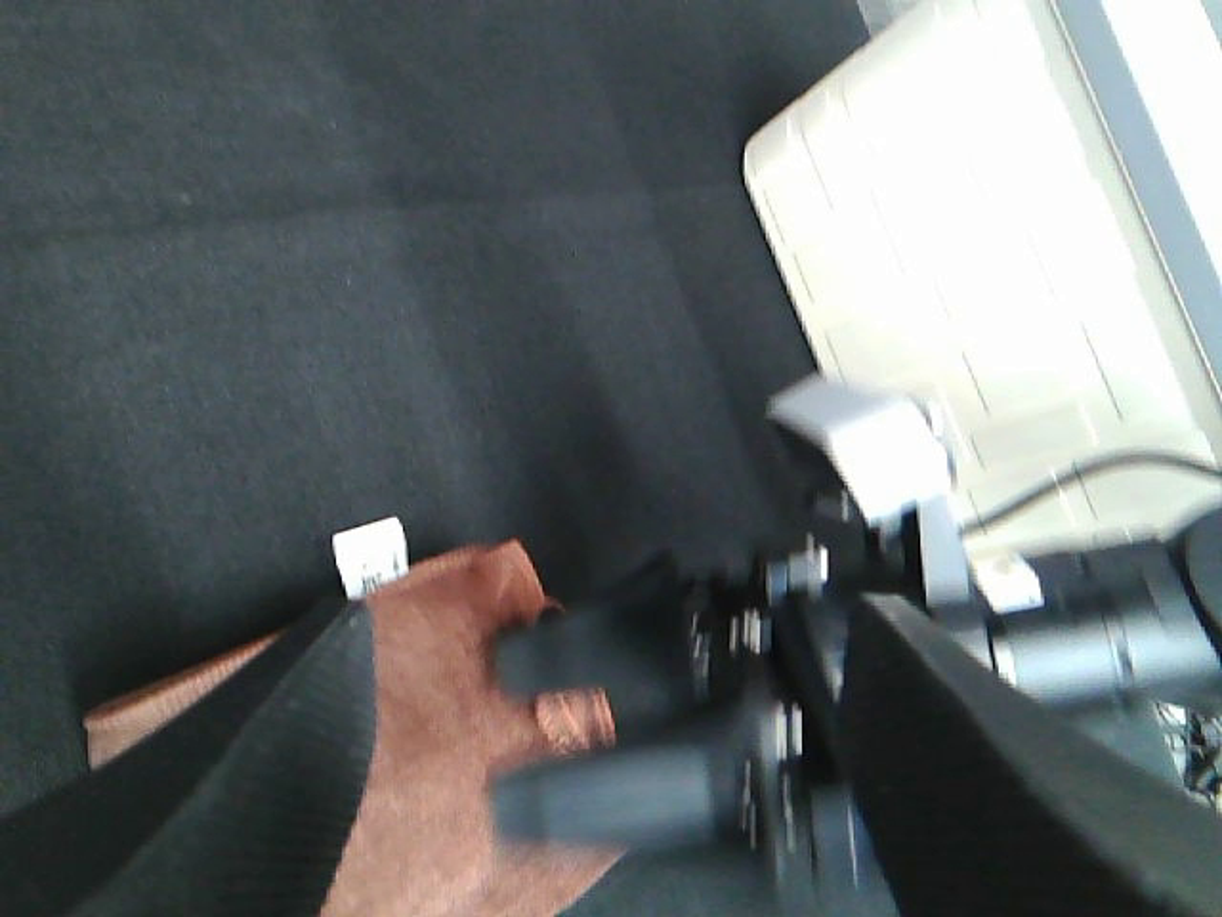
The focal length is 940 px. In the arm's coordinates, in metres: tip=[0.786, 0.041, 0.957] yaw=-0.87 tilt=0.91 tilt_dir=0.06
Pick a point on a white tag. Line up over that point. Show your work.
White tag: at (369, 558)
Where the gripper would land: (144, 704)
Offset right in the image ≈ 0.071 m
Offset up in the image ≈ 0.053 m
Image right, in the arm's axes = (cos(yaw), sin(yaw)) = (cos(-0.87), sin(-0.87)) = (0.645, -0.764)
Image up, in the arm's axes = (-sin(yaw), cos(yaw)) = (0.764, 0.645)
Move = offset right * image right + offset up * image up = 0.071 * (0.645, -0.764) + 0.053 * (0.764, 0.645) = (0.086, -0.020) m
New position = tip + move = (0.786, 0.041) + (0.086, -0.020) = (0.872, 0.021) m
Length of the move = sqrt(0.086^2 + (-0.020)^2) = 0.088 m
Lined up before the move (within 0.02 m)? 0.088 >= 0.02, so no
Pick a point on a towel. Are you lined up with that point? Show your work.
Towel: at (438, 765)
Where the gripper would land: (144, 704)
Offset right in the image ≈ 0.099 m
Offset up in the image ≈ -0.018 m
Image right, in the arm's axes = (cos(yaw), sin(yaw)) = (cos(-0.87), sin(-0.87)) = (0.645, -0.764)
Image up, in the arm's axes = (-sin(yaw), cos(yaw)) = (0.764, 0.645)
Move = offset right * image right + offset up * image up = 0.099 * (0.645, -0.764) + (-0.018) * (0.764, 0.645) = (0.050, -0.087) m
New position = tip + move = (0.786, 0.041) + (0.050, -0.087) = (0.836, -0.046) m
Length of the move = sqrt(0.050^2 + (-0.087)^2) = 0.100 m
Lined up (within 0.02 m)? 0.100 >= 0.02, so no
